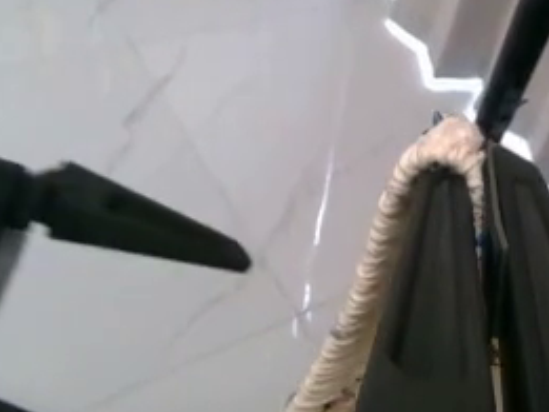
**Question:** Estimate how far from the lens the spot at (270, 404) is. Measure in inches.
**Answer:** 42.3 in

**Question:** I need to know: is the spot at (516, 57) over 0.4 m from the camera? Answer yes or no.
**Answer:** yes

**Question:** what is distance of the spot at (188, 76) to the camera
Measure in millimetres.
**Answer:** 1509 mm

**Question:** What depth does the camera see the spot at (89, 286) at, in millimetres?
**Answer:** 1193 mm

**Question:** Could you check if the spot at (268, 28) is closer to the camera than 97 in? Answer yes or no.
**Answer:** yes

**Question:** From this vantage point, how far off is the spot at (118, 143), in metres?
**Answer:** 1.386 m

